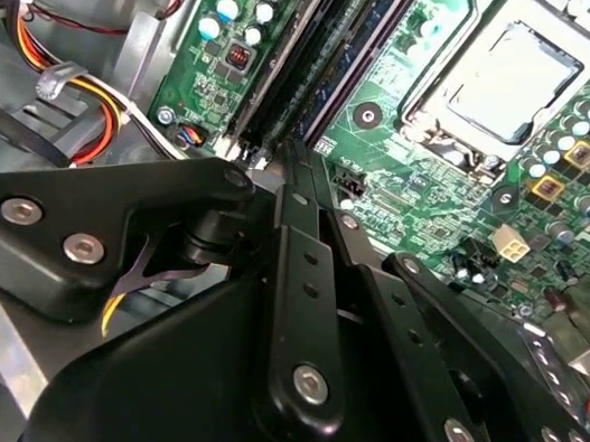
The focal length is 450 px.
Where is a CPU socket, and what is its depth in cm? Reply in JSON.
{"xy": [516, 60], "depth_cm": 16.4}
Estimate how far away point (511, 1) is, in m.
0.15
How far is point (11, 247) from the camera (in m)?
0.07
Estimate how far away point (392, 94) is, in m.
0.18
